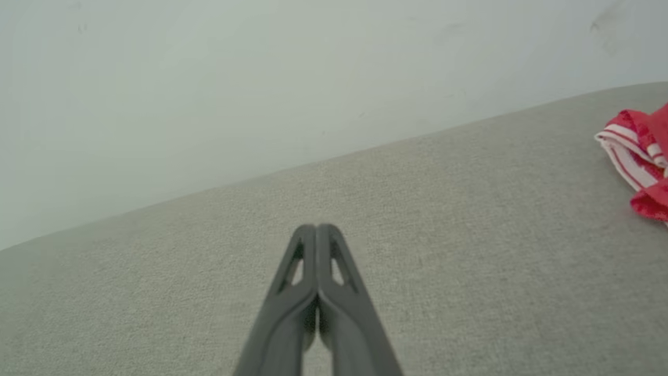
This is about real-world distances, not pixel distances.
A straight line from pixel (93, 165) to pixel (126, 59) would be 23.1 centimeters long.
Comparing how far pixel (593, 176) and pixel (126, 59) are from the camera, the nearer is pixel (593, 176).
Pixel (221, 275) sits 31.4 centimeters from the camera.
Measured in 3D, the distance from pixel (142, 12) to pixel (273, 35) is 20.7 centimeters.
For pixel (142, 12) versus pixel (457, 367), closer to the camera is pixel (457, 367).
Comparing pixel (93, 165) and pixel (273, 35), the more distant object is pixel (93, 165).
